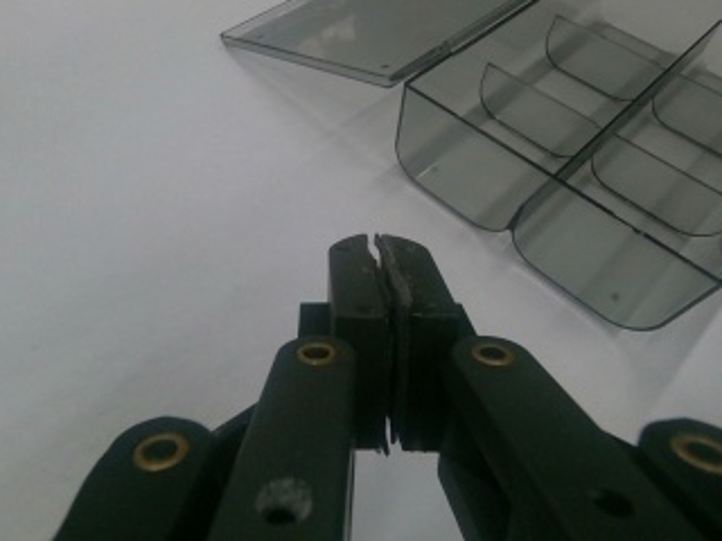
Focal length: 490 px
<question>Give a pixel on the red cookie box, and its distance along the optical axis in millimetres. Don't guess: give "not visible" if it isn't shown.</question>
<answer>not visible</answer>
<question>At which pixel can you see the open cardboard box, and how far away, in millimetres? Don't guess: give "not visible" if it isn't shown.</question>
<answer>not visible</answer>
<question>How far are the spot at pixel (80, 32) and the box seen at (594, 147) from each other? Answer in millimetres. No need to be exact. Use a full sentence. Don't guess: give "not visible" if it isn't shown.</question>
<answer>A straight line from the spot at pixel (80, 32) to the box seen at (594, 147) would be 275 millimeters long.</answer>
